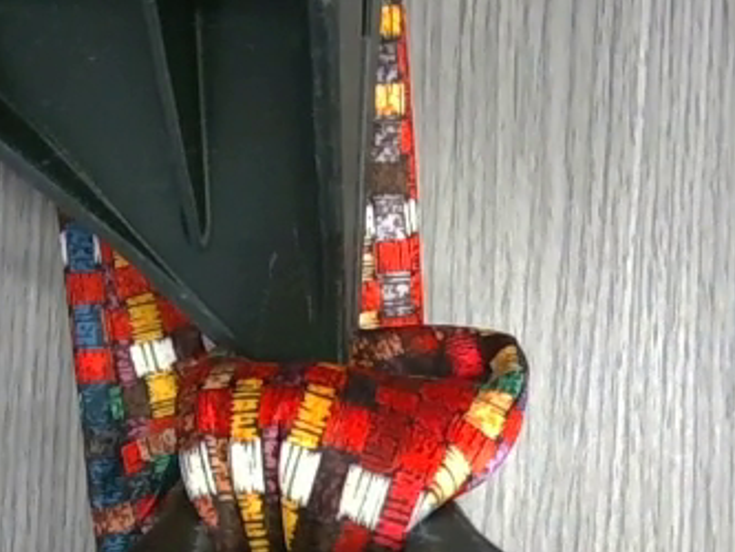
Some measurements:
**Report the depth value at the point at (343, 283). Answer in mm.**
130 mm.

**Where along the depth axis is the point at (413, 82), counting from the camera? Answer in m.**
0.172 m.

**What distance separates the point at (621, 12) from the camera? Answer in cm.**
17.8 cm.

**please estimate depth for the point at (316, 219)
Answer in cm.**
12.6 cm.

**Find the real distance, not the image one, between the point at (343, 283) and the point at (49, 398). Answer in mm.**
66 mm.

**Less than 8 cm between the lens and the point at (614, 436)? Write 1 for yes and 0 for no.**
0

